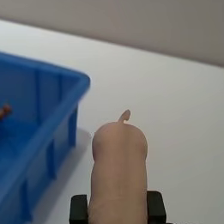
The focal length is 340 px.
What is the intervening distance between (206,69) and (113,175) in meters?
0.367

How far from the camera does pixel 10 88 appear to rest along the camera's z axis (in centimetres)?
33.0

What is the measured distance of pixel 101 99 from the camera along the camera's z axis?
41.1 cm

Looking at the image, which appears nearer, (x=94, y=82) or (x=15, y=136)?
(x=15, y=136)

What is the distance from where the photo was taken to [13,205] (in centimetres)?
22.2

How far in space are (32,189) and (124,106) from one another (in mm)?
183

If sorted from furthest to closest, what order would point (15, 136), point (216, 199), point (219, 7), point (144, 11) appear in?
point (144, 11), point (219, 7), point (15, 136), point (216, 199)

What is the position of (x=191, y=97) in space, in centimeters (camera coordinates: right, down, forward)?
(10.0, -1.8, 43.2)

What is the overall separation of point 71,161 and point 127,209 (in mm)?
171

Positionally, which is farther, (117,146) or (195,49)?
(195,49)

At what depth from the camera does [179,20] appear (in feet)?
1.648

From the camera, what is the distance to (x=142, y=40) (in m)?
0.535

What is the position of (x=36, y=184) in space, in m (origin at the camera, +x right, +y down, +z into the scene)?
(-0.058, 0.055, 0.256)

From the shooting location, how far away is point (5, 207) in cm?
19.2

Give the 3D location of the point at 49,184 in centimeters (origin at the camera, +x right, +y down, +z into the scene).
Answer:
(-5.4, 6.3, 28.9)

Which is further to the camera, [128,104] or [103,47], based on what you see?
[103,47]

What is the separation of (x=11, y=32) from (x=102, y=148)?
1.370 feet

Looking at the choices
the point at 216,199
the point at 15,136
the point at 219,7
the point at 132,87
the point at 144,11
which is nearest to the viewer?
the point at 216,199

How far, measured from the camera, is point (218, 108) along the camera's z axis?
418 millimetres

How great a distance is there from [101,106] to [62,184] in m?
0.131

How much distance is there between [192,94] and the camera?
43.8 cm

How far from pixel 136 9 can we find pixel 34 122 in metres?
0.261

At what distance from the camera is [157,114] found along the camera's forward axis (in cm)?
39.7
